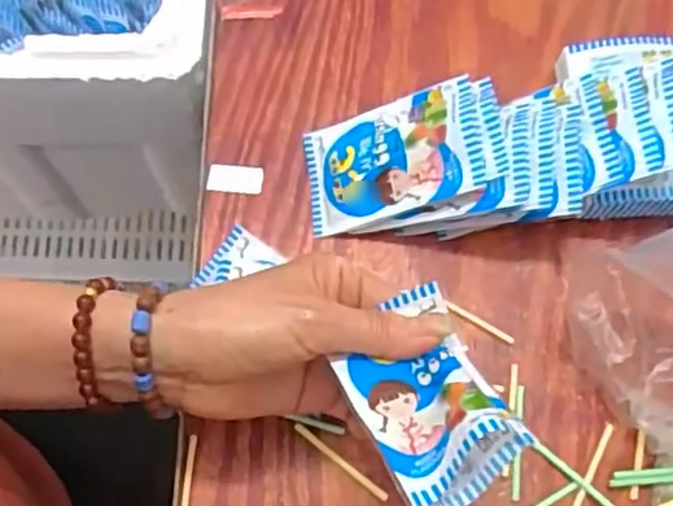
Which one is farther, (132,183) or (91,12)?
(132,183)

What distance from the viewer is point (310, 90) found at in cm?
48.7

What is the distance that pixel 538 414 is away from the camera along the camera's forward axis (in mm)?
401

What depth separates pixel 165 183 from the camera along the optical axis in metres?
0.623

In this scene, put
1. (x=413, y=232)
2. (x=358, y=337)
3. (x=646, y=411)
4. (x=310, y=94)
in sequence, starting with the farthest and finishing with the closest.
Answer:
(x=310, y=94), (x=413, y=232), (x=646, y=411), (x=358, y=337)

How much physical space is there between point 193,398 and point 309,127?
0.213m

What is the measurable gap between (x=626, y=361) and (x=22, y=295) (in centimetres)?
29.5

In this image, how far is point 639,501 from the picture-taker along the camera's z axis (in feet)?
1.248

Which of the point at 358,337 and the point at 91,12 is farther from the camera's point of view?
the point at 91,12

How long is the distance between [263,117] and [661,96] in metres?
0.226

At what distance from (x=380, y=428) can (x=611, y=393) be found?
0.161 metres

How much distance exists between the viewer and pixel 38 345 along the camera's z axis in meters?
0.322

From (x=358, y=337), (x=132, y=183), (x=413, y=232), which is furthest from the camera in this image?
(x=132, y=183)

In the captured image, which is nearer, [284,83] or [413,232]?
[413,232]

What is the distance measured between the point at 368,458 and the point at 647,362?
5.99 inches

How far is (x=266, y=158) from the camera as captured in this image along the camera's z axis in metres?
0.469

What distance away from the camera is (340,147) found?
17.80 inches

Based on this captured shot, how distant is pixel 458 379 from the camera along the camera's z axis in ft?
0.967

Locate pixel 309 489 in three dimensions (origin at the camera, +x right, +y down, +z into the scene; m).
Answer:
(-0.014, 0.125, 0.385)

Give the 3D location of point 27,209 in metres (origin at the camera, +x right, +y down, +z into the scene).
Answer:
(-0.267, -0.036, 0.653)

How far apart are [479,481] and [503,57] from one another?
1.004 ft

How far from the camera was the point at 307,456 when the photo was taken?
39.4cm

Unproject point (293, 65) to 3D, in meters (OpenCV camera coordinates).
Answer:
(-0.027, -0.116, 0.493)
